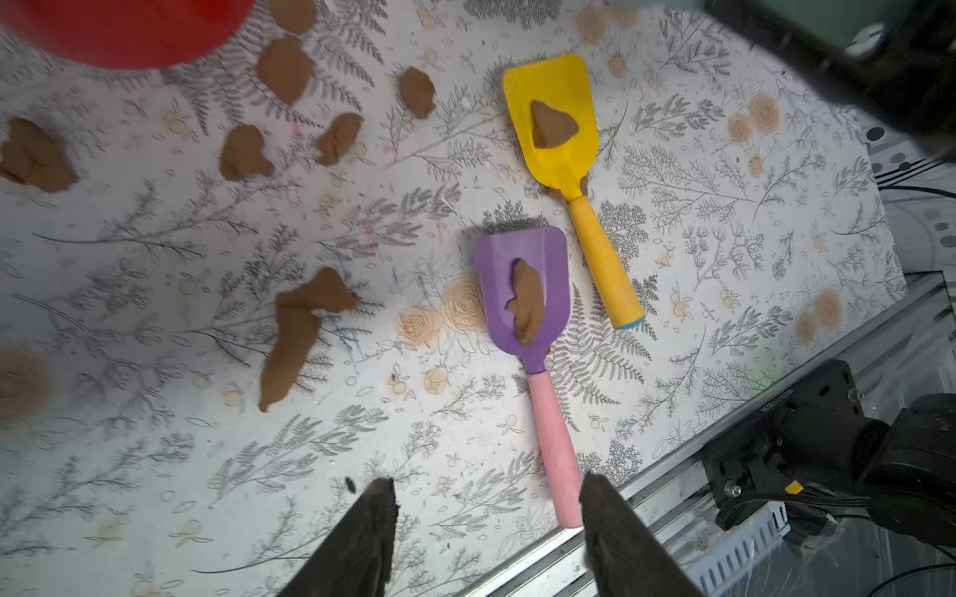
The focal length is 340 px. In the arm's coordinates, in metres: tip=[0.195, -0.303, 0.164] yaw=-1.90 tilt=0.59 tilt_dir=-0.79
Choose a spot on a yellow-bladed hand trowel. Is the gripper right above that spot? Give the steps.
Yellow-bladed hand trowel: at (552, 81)
Where the gripper would land: (423, 385)
Error right in the picture ≈ 0.097 m
Error up in the picture ≈ 0.218 m
Picture right, in the arm's axes = (cos(yaw), sin(yaw)) = (cos(-1.90), sin(-1.90)) = (-0.323, -0.946)
Picture up, in the arm's axes = (-sin(yaw), cos(yaw)) = (0.946, -0.323)
Move = error right × picture right + error up × picture up = 0.097 × (-0.323, -0.946) + 0.218 × (0.946, -0.323) = (0.175, -0.162) m
New position = tip + move = (0.195, -0.303) + (0.175, -0.162) = (0.370, -0.465) m
Distance to move = √(0.175² + (-0.162)²) = 0.238 m
Lined up (within 0.02 m)? 0.238 ≥ 0.02, so no
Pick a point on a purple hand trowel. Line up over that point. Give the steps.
Purple hand trowel: at (539, 245)
Where the gripper would land: (423, 385)
Error right in the picture ≈ 0.084 m
Error up in the picture ≈ 0.096 m
Picture right, in the arm's axes = (cos(yaw), sin(yaw)) = (cos(-1.90), sin(-1.90)) = (-0.323, -0.946)
Picture up, in the arm's axes = (-sin(yaw), cos(yaw)) = (0.946, -0.323)
Move = error right × picture right + error up × picture up = 0.084 × (-0.323, -0.946) + 0.096 × (0.946, -0.323) = (0.064, -0.110) m
New position = tip + move = (0.195, -0.303) + (0.064, -0.110) = (0.259, -0.413) m
Distance to move = √(0.064² + (-0.110)²) = 0.127 m
Already lined up (within 0.02 m)? 0.127 ≥ 0.02, so no
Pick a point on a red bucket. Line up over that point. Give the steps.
Red bucket: at (114, 34)
Where the gripper would land: (423, 385)
Error right in the picture ≈ -0.163 m
Error up in the picture ≈ 0.183 m
Picture right, in the arm's axes = (cos(yaw), sin(yaw)) = (cos(-1.90), sin(-1.90)) = (-0.323, -0.946)
Picture up, in the arm's axes = (-sin(yaw), cos(yaw)) = (0.946, -0.323)
Move = error right × picture right + error up × picture up = -0.163 × (-0.323, -0.946) + 0.183 × (0.946, -0.323) = (0.226, 0.095) m
New position = tip + move = (0.195, -0.303) + (0.226, 0.095) = (0.421, -0.208) m
Distance to move = √(0.226² + 0.095²) = 0.245 m
Already lined up (within 0.02 m)? 0.245 ≥ 0.02, so no
